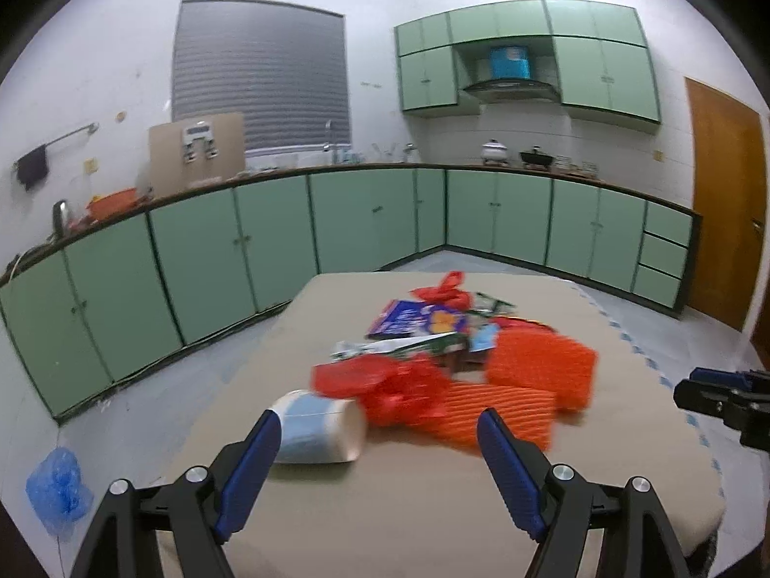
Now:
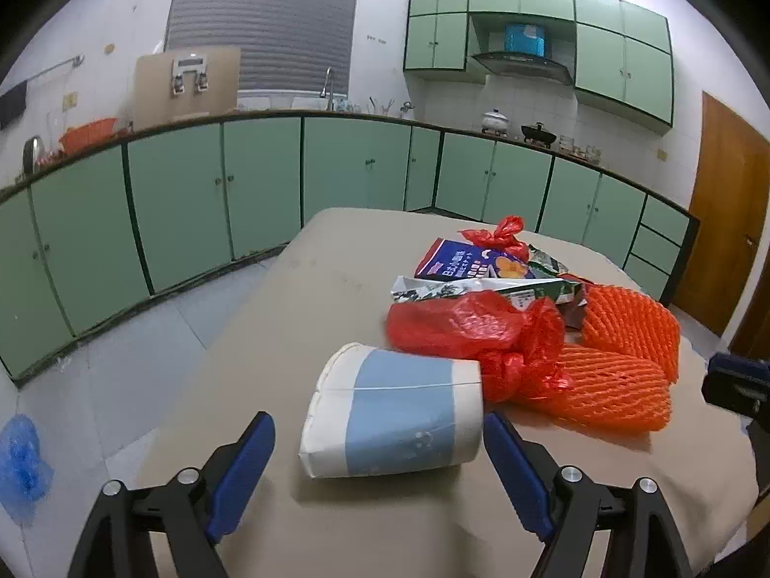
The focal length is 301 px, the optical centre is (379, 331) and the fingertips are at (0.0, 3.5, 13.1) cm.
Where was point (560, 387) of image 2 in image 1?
[435, 416]
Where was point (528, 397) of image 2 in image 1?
[408, 423]
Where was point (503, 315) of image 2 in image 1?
[381, 369]
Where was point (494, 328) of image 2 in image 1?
[373, 378]
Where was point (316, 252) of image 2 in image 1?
[297, 320]
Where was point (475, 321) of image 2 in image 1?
[360, 374]
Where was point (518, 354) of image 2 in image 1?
[400, 394]
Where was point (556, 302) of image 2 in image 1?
[443, 352]
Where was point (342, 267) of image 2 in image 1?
[313, 334]
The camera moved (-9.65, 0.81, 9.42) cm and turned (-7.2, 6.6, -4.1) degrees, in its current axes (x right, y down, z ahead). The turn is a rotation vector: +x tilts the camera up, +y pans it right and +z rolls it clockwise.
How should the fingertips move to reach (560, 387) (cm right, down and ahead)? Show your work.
Match in image 1: (435, 416)
Lens distortion: too large to triangulate
Estimated depth ≈ 15.3 cm
Right of the camera ≈ 10.8 cm
Down from the camera ≈ 3.3 cm
From the fingertips = (right, down, depth) − fingertips = (10.8, 3.3, 15.3) − (0.0, 3.5, 13.1) = (10.8, -0.2, 2.2) cm
Between the fingers? no
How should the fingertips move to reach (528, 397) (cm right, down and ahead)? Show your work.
Match in image 1: (408, 423)
Lens distortion: too large to triangulate
Estimated depth ≈ 16.1 cm
Right of the camera ≈ 8.9 cm
Down from the camera ≈ 3.9 cm
From the fingertips = (right, down, depth) − fingertips = (8.9, 3.9, 16.1) − (0.0, 3.5, 13.1) = (8.9, 0.4, 3.0) cm
Between the fingers? no
